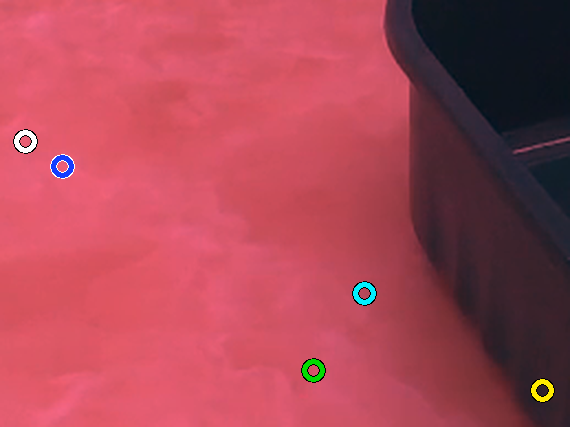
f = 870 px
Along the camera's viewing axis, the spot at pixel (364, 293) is 219 mm out.
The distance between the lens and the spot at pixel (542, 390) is 171 mm.
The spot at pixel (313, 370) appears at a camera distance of 201 mm.
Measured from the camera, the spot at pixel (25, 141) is 271 mm away.
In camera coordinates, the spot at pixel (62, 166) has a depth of 262 mm.
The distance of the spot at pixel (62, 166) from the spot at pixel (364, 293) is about 102 mm.
